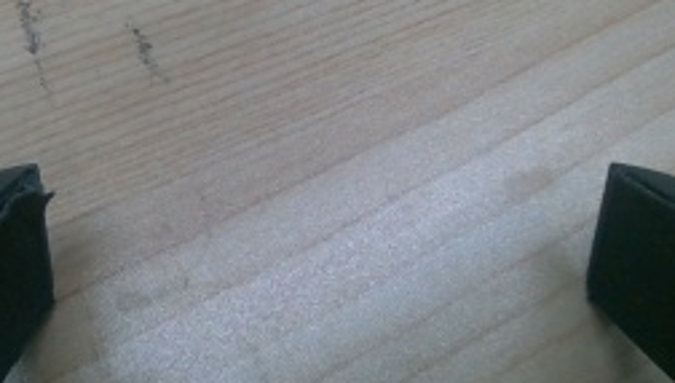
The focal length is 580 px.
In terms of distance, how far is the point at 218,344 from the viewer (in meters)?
0.096

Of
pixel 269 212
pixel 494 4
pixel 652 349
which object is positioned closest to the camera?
pixel 652 349

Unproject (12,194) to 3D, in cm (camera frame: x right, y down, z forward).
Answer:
(-4.4, 0.1, 7.4)

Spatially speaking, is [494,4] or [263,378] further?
[494,4]

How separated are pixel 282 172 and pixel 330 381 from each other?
0.038 metres

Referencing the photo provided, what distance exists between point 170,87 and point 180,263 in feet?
0.121

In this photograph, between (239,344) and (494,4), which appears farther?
(494,4)

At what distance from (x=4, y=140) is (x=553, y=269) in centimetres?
10.4

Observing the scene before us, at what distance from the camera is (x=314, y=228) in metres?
0.106

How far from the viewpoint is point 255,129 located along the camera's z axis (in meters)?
0.112

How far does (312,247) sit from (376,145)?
24 millimetres

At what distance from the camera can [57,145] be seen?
0.106 m

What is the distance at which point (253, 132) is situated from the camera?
11.2 cm

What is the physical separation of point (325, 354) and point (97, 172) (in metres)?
0.053

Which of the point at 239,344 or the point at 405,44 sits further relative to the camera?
the point at 405,44

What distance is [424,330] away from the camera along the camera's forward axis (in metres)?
0.101

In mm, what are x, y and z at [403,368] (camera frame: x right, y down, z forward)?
(10, 28, 98)

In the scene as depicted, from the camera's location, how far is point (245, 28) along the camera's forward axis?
121 millimetres

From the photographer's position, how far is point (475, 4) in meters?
0.130

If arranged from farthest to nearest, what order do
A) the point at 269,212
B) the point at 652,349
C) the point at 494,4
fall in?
the point at 494,4
the point at 269,212
the point at 652,349

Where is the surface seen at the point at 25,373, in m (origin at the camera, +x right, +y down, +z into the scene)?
(-0.051, 0.030, 0.090)

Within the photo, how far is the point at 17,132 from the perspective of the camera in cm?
10.6

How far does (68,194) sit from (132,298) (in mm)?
24
